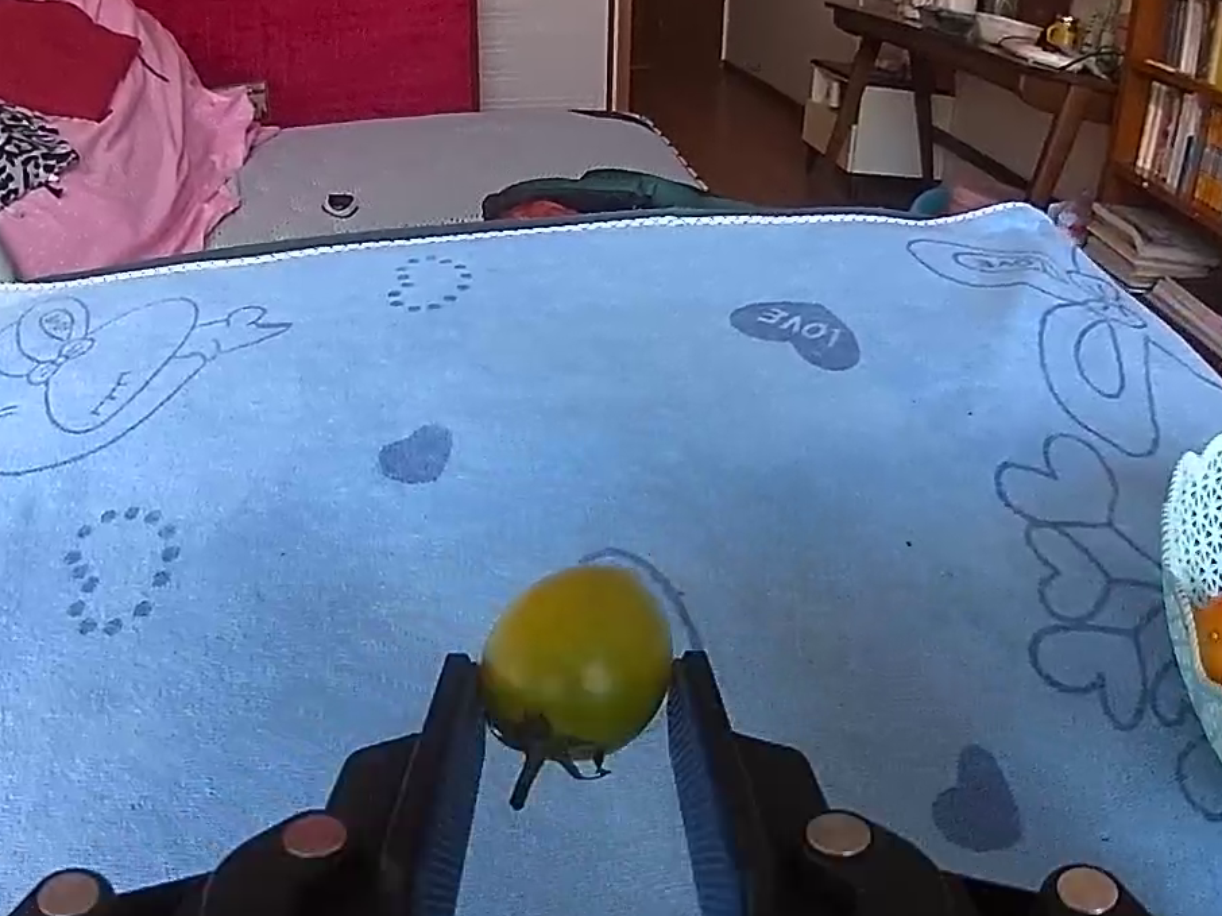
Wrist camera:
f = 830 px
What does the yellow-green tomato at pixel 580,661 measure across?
The yellow-green tomato at pixel 580,661: about 2.7 cm.
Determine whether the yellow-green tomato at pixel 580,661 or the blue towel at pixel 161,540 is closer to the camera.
The yellow-green tomato.
